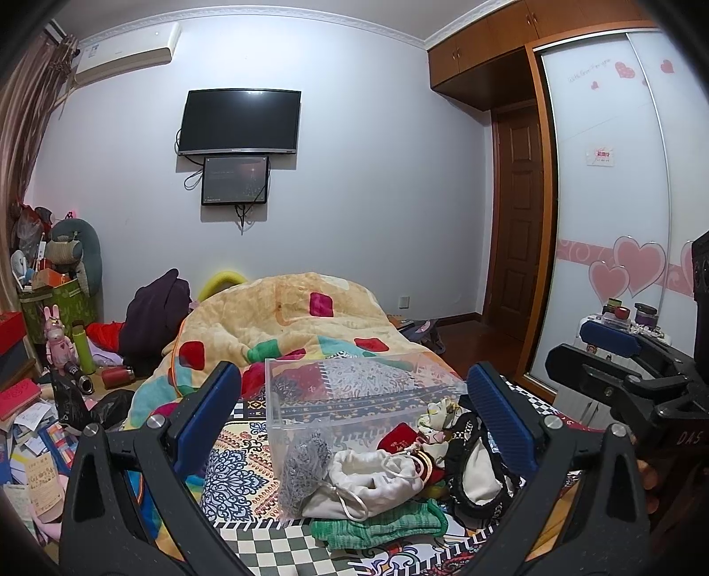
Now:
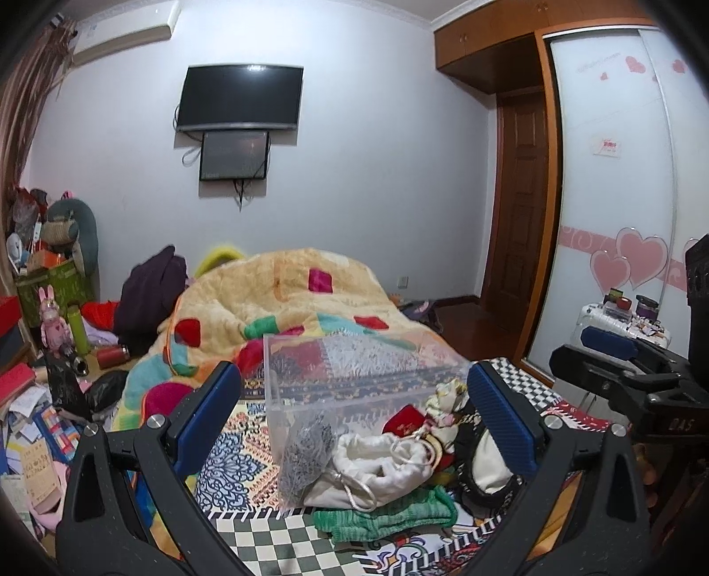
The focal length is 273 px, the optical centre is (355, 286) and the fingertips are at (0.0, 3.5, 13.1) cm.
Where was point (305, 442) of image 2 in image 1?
[302, 456]
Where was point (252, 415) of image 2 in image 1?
[255, 434]
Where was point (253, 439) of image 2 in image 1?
[256, 456]
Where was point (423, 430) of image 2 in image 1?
[414, 447]
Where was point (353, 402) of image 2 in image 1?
[351, 421]
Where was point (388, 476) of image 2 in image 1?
[379, 488]
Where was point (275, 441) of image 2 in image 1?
[276, 458]
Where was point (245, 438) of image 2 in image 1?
[248, 456]
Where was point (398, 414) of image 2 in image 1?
[391, 432]
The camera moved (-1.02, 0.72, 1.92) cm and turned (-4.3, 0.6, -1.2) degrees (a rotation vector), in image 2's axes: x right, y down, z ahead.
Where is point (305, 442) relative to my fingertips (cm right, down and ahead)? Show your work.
In image 1: (302, 456)
Lens distortion: too large to triangulate
Depth by eye ≈ 18.0 cm
Right of the camera ≈ -3.8 cm
Down from the camera ≈ 11.8 cm
Offset = (right, down, depth) - fingertips = (-3.8, 11.8, 18.0) - (0.0, 3.5, 13.1) = (-3.8, 8.3, 4.9) cm
Between the fingers? no
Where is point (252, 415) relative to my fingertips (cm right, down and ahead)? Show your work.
In image 1: (255, 434)
Lens distortion: too large to triangulate
Depth by eye ≈ 29.5 cm
Right of the camera ≈ -12.9 cm
Down from the camera ≈ 16.1 cm
Offset = (right, down, depth) - fingertips = (-12.9, 16.1, 29.5) - (0.0, 3.5, 13.1) = (-12.9, 12.6, 16.4) cm
Between the fingers? no
